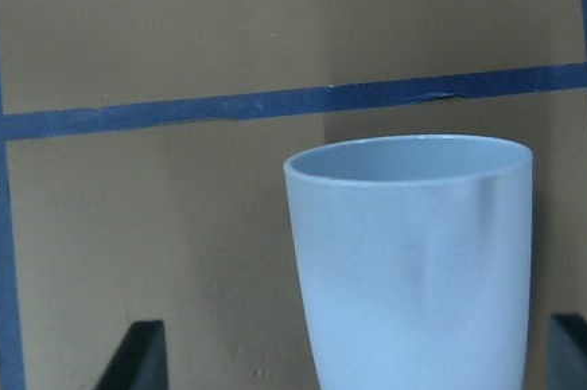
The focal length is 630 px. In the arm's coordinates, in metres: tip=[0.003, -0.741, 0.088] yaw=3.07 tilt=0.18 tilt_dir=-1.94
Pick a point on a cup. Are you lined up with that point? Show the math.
Cup: at (412, 225)
Spot straight below the gripper: (341, 303)
Error right in the picture ≈ 0.018 m
Error up in the picture ≈ 0.024 m
Picture right, in the arm's axes = (cos(yaw), sin(yaw)) = (cos(3.07), sin(3.07)) = (-0.997, 0.072)
Picture up, in the arm's axes = (-sin(yaw), cos(yaw)) = (-0.072, -0.997)
Move = error right × picture right + error up × picture up = 0.018 × (-0.997, 0.072) + 0.024 × (-0.072, -0.997) = (-0.020, -0.023) m
New position = tip + move = (0.003, -0.741) + (-0.020, -0.023) = (-0.017, -0.764) m
Length of the move = √((-0.020)² + (-0.023)²) = 0.030 m
Lined up (within 0.02 m)? 0.030 ≥ 0.02, so no
